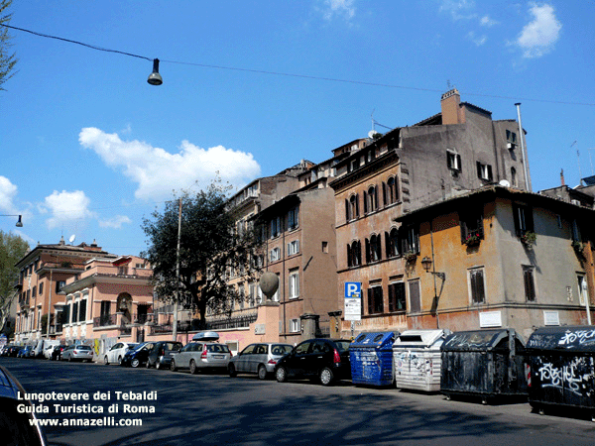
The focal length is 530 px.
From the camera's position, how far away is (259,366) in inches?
877

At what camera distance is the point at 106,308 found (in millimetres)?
55281

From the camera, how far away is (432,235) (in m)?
27.4

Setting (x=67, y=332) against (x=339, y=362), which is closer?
(x=339, y=362)

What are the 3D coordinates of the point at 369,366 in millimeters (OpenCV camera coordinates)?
(2380, 4743, 17562)

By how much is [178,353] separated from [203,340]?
534cm

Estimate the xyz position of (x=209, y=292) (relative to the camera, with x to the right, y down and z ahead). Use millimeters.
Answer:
(-6435, 5126, 38906)

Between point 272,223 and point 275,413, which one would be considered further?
point 272,223

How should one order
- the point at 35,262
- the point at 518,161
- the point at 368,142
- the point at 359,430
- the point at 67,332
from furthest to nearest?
the point at 35,262
the point at 67,332
the point at 368,142
the point at 518,161
the point at 359,430

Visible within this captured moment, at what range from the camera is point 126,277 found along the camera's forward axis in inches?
2200

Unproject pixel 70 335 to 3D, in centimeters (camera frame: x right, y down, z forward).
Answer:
(-2599, 1291, 6088)

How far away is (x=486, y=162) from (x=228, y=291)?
67.2 feet

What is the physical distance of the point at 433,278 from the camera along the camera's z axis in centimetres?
2688

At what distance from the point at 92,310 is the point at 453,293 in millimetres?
40839

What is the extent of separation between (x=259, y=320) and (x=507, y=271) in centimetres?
1376

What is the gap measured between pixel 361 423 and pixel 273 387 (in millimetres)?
7972

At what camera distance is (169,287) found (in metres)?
37.2

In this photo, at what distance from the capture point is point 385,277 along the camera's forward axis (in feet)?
99.6

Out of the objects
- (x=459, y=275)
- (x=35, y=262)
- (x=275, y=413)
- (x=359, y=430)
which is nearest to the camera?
(x=359, y=430)

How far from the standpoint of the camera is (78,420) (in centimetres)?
1025

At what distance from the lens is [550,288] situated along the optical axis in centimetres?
2558

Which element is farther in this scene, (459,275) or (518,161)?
(518,161)

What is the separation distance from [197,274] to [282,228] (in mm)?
9697
